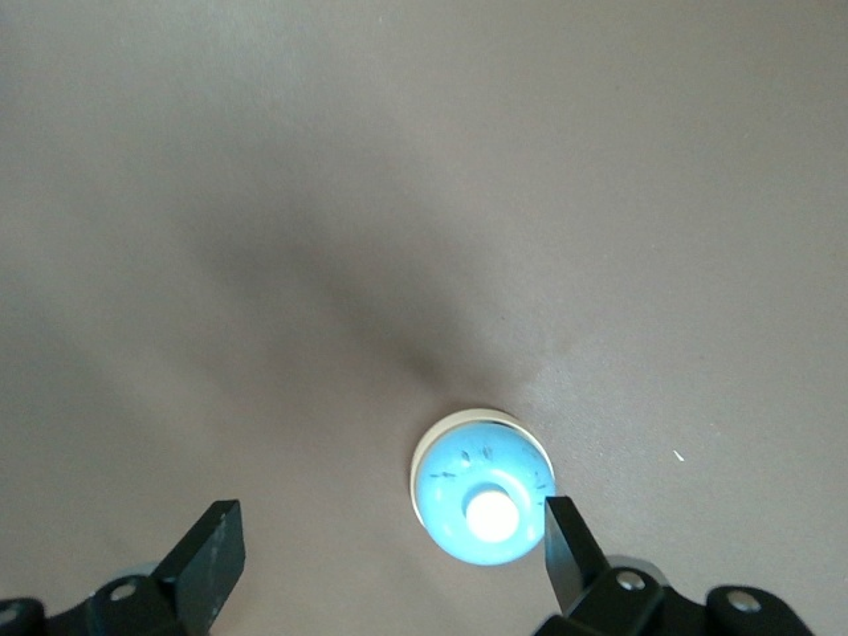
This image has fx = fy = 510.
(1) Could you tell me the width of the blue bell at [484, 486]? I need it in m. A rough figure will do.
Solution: To fit around the blue bell at [484, 486], the fingers should spread 0.06 metres.
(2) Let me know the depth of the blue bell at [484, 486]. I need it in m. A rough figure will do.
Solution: Looking through the camera, the blue bell at [484, 486] is about 0.20 metres away.
